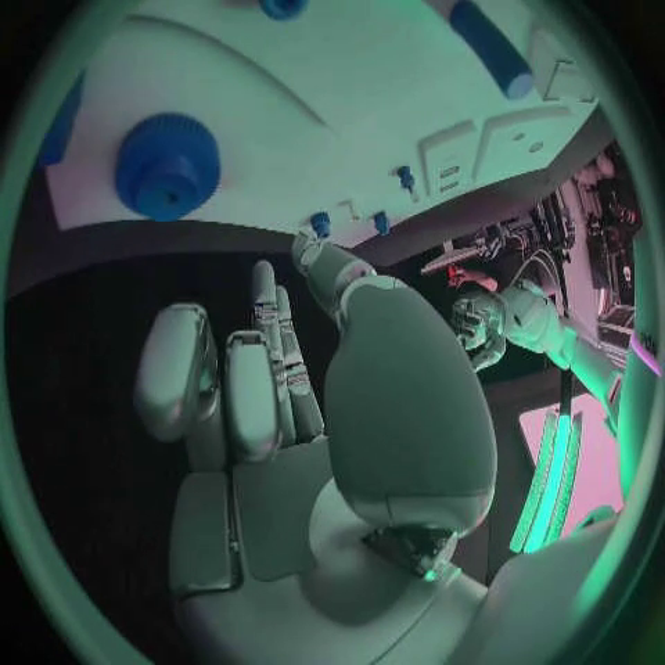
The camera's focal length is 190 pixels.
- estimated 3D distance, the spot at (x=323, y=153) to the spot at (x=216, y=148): 0.07 metres
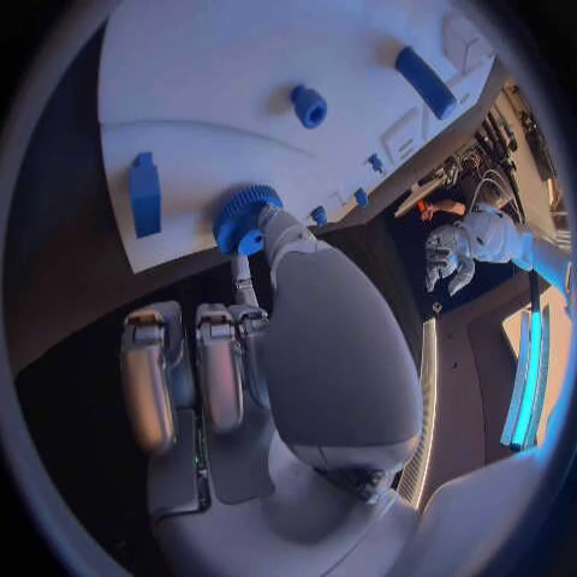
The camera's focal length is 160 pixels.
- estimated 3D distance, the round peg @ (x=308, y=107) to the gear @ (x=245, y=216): 0.09 metres
